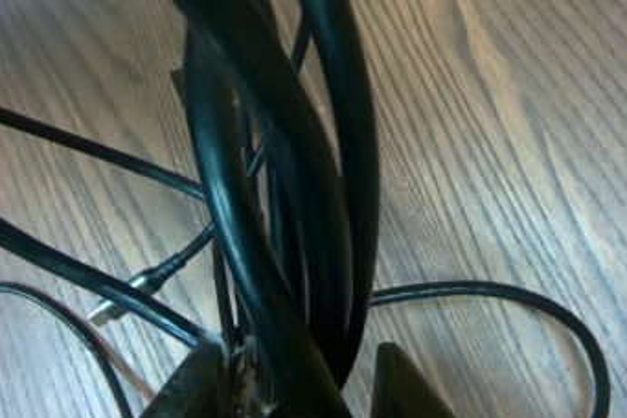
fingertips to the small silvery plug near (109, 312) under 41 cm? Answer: yes
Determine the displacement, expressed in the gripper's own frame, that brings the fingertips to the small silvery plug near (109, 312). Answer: left 10.0 cm; down 11.9 cm; forward 15.8 cm
